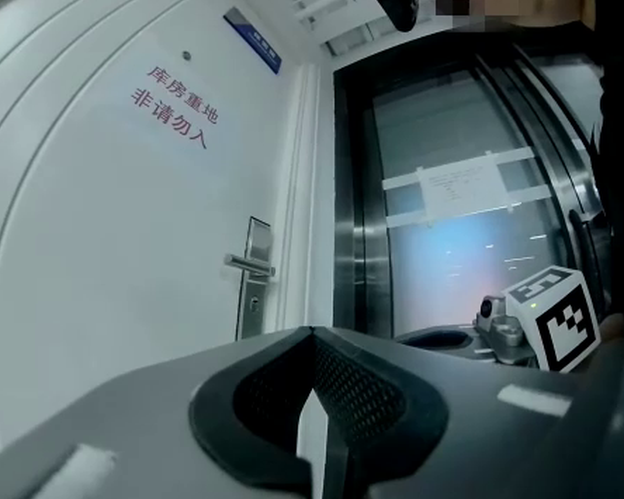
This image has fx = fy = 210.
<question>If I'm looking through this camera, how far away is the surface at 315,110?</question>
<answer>778mm</answer>
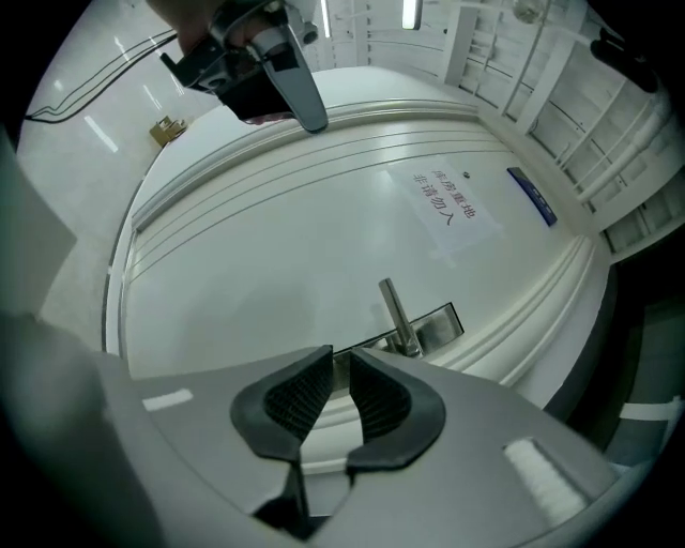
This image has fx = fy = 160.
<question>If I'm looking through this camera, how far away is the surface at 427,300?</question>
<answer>312mm</answer>
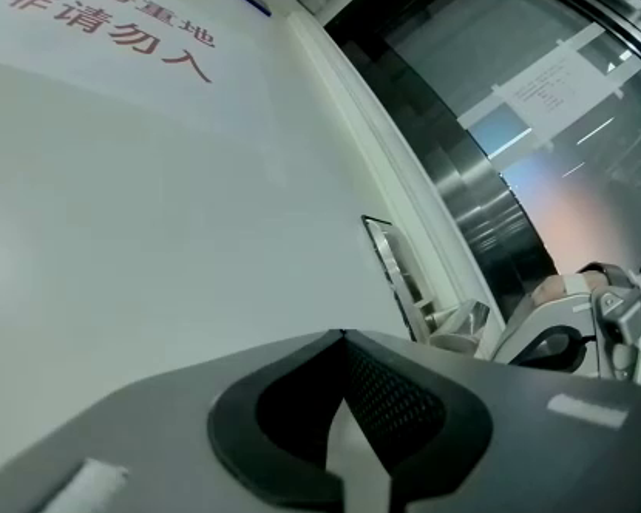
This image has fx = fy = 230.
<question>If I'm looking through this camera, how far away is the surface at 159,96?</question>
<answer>113mm</answer>
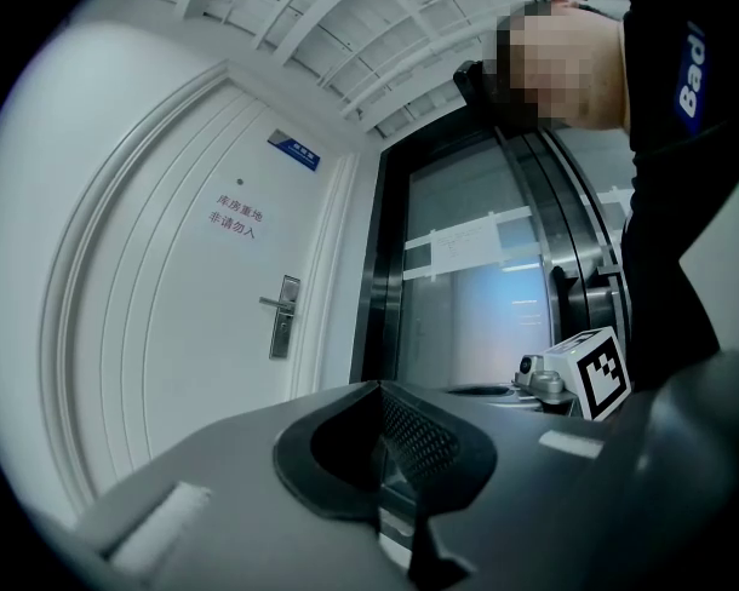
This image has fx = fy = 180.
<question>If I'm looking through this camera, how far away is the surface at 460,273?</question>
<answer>764mm</answer>
